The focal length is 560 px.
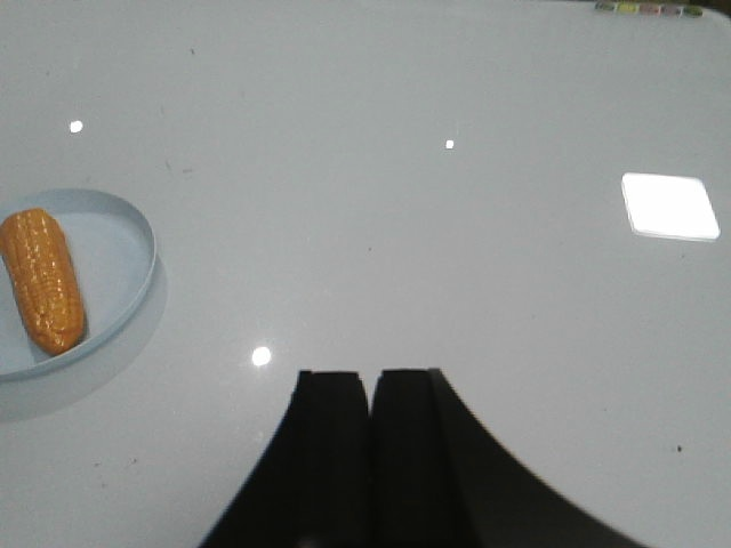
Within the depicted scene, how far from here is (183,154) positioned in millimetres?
560

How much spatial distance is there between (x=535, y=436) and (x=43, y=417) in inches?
12.72

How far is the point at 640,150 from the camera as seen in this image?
1.846 feet

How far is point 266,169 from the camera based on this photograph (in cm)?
54.3

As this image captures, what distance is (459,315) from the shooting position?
0.428m

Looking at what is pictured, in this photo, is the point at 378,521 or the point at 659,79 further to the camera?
the point at 659,79

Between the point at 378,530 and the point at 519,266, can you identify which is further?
the point at 519,266

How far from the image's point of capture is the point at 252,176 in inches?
21.14

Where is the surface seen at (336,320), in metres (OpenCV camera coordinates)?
(-0.019, 0.045, 0.426)

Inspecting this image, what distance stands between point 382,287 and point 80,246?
25.8cm

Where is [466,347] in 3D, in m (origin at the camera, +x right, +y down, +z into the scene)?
(0.076, 0.063, 0.410)

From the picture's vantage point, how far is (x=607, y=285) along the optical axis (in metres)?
0.448

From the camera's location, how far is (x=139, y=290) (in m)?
0.426

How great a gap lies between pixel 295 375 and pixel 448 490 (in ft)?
1.060

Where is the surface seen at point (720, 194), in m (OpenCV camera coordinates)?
(0.328, -0.061, 0.519)

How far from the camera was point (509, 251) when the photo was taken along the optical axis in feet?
1.547

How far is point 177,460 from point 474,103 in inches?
18.22

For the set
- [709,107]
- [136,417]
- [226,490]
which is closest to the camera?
[226,490]

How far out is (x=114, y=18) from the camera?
74.0cm

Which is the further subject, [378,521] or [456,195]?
[456,195]

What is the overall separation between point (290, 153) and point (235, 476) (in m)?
0.320

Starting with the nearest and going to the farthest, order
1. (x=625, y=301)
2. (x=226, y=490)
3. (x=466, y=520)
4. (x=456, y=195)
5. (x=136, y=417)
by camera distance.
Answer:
(x=466, y=520) → (x=226, y=490) → (x=136, y=417) → (x=625, y=301) → (x=456, y=195)

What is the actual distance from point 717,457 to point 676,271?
157mm
